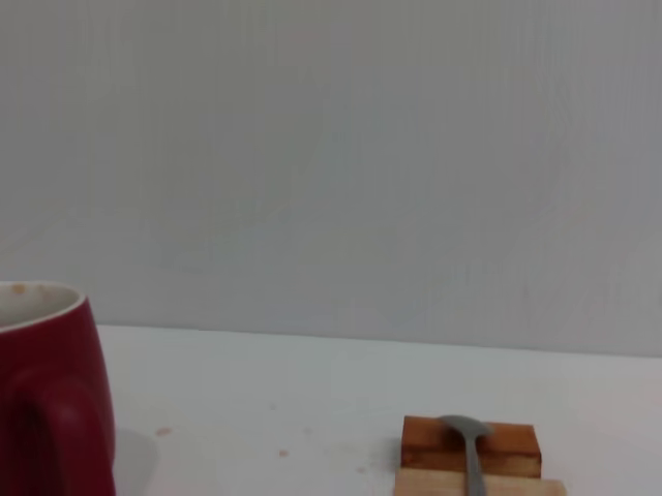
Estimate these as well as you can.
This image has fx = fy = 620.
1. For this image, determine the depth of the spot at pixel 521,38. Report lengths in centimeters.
39.3 cm
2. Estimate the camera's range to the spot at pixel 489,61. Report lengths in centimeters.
40.0 cm
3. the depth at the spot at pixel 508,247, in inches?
17.0 in
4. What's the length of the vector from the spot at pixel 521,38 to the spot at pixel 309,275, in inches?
8.4 in
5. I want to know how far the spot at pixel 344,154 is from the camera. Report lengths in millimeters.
431 mm
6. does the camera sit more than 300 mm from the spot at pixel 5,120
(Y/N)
Y
